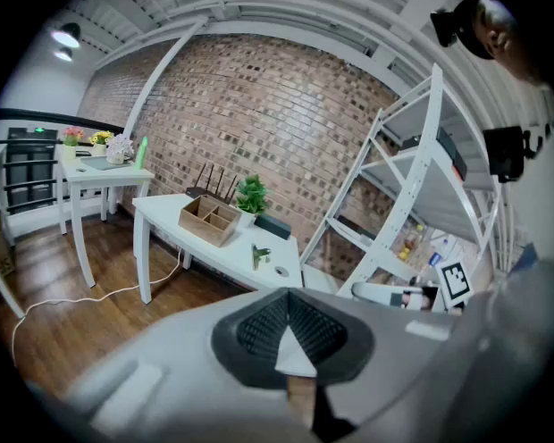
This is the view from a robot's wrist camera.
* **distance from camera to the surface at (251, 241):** 0.642 m.
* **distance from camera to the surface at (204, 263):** 1.120 m.
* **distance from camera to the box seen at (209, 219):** 0.494 m.
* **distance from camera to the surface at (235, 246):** 0.538 m.
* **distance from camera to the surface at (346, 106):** 0.764 m.
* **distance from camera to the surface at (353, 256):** 1.011 m.
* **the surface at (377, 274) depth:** 1.030 m.
